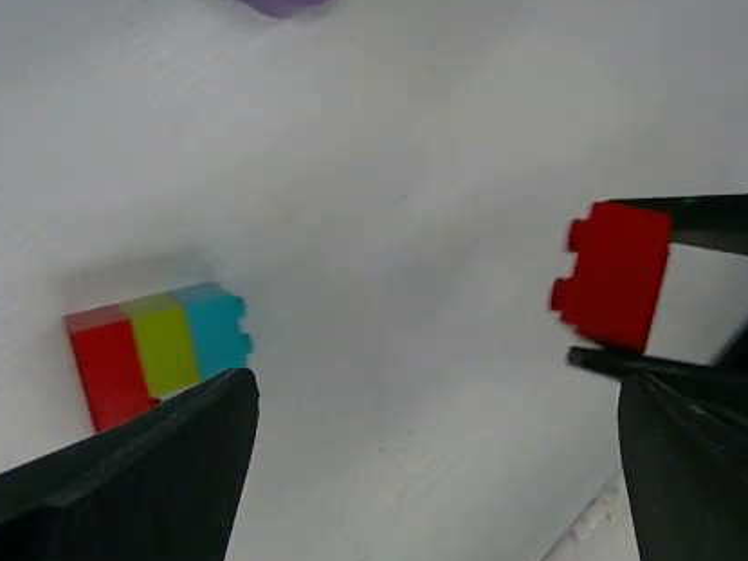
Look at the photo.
If this photo were flipped horizontally, which side of the lime green lego near <163, 332> would the small red plastic brick near <606, 300> appear on, right or left? Answer: Left.
Moving straight from the camera at a steady speed, which of the lime green lego near <163, 332> or the small red plastic brick near <606, 300> would be reached later? Answer: The lime green lego.
A robot ignoring depth compares the image sizes of the lime green lego near <163, 332> and the small red plastic brick near <606, 300>. Would it underestimate or overestimate the true size of the lime green lego near <163, 332> relative to the small red plastic brick near <606, 300>? Answer: Underestimate.
Supposing the image were spun a quarter turn four times, would the lime green lego near <163, 332> lie to the right or left of the small red plastic brick near <606, 300>? Answer: Left.
